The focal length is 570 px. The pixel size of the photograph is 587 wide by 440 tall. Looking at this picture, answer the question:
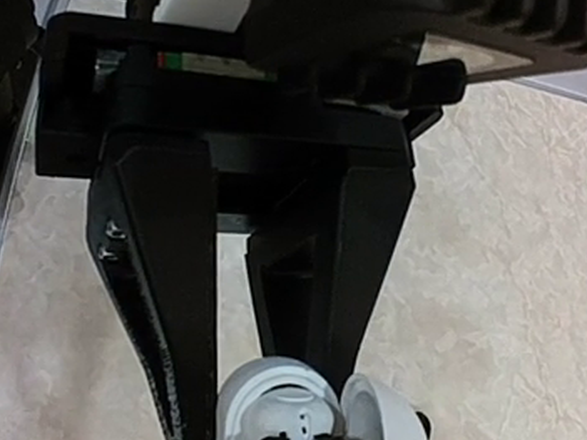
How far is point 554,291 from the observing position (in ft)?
1.74

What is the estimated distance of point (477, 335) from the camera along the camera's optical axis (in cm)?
48.6

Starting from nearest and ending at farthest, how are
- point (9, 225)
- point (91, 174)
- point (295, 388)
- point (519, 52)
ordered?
point (519, 52)
point (295, 388)
point (91, 174)
point (9, 225)

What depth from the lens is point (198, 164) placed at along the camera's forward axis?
11.2cm

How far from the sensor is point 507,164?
58.0 cm

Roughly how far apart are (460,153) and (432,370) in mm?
228

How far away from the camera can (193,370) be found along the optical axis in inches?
4.43

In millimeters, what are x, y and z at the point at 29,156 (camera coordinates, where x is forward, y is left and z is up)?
(428, 214, 48)

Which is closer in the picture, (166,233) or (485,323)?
(166,233)

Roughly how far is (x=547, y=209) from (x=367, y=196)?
51.3 centimetres

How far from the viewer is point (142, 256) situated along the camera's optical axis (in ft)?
0.36

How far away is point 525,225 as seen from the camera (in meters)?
0.55

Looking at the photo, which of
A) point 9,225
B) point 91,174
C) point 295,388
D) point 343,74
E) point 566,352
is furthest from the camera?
point 566,352

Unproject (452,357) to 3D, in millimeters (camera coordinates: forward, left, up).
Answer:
(470, -136, -119)

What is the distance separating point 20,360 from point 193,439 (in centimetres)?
31.1

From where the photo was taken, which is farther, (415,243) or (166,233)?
(415,243)

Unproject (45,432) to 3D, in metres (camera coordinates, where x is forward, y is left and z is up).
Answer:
(0.353, 0.170, -0.150)

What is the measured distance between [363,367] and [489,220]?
20.4cm

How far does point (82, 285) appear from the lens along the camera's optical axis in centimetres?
40.3

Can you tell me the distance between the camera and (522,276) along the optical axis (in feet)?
1.73

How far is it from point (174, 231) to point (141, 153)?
17 millimetres

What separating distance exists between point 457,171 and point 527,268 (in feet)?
0.40

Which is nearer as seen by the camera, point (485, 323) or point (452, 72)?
point (452, 72)
